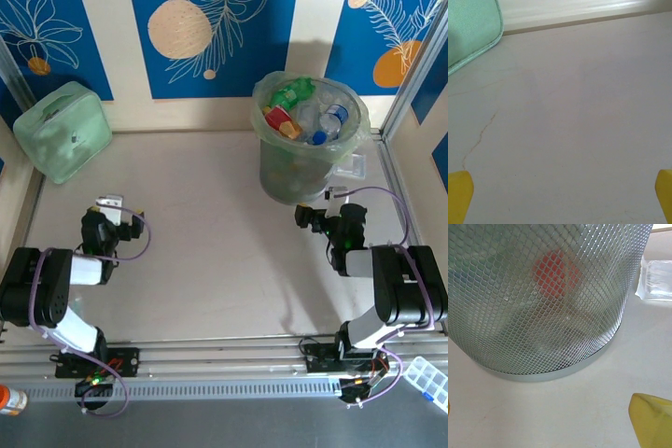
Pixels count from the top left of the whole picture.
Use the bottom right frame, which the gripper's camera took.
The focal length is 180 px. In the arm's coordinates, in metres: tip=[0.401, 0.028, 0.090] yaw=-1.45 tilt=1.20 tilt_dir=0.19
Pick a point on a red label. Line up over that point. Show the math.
Red label: pixel (554, 270)
Spot straight below the gripper: (553, 437)
Gap right in the picture ≈ 0.014 m
Gap up in the picture ≈ 0.053 m
Picture right, in the arm's axes = (cos(yaw), sin(yaw)) = (cos(-1.45), sin(-1.45)) = (0.121, -0.993)
Picture up, in the arm's axes = (-sin(yaw), cos(yaw)) = (0.993, 0.121)
Move = gap right × picture right + gap up × picture up = 0.014 × (0.121, -0.993) + 0.053 × (0.993, 0.121) = (0.054, -0.007) m
New position = tip + move = (0.401, 0.028) + (0.054, -0.007) = (0.455, 0.021) m
Length of the move = √(0.054² + (-0.007)²) = 0.054 m
Lined up before the move (within 0.02 m)? 0.054 ≥ 0.02, so no
